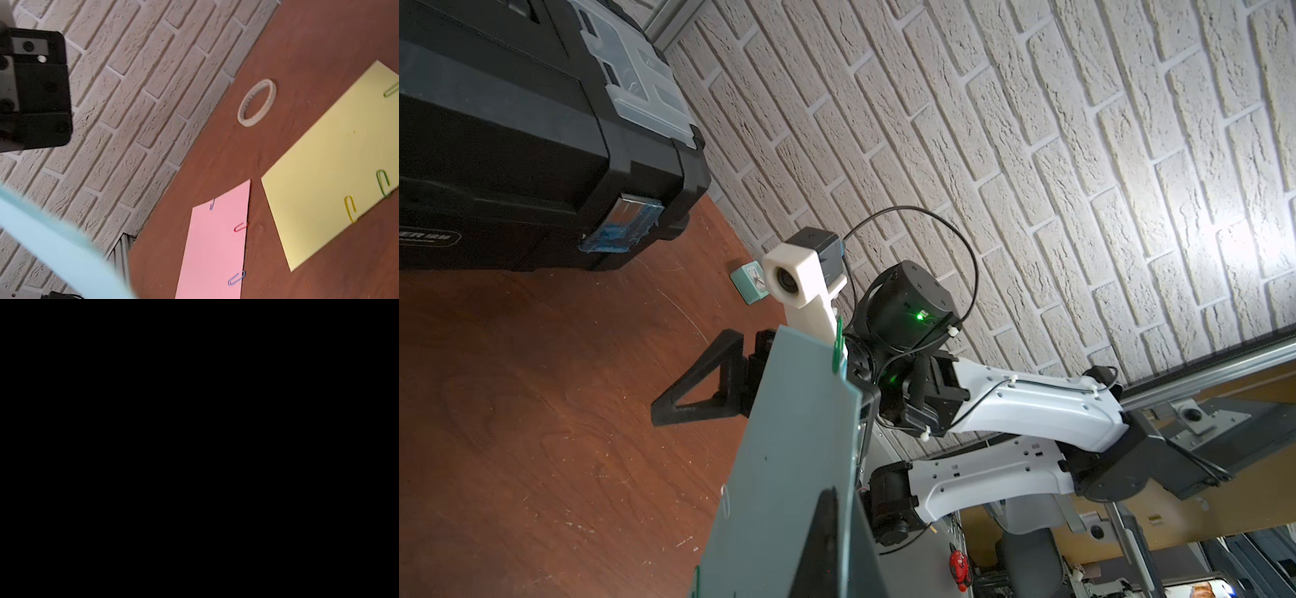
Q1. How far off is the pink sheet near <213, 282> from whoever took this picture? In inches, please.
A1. Close to 15.8 inches.

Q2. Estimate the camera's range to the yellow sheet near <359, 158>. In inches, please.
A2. 11.5 inches, roughly.

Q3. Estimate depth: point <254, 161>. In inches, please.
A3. 18.0 inches.

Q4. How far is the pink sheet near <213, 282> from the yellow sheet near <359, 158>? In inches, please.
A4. Around 9.5 inches.

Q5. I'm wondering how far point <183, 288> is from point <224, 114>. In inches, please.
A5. Roughly 13.1 inches in a straight line.

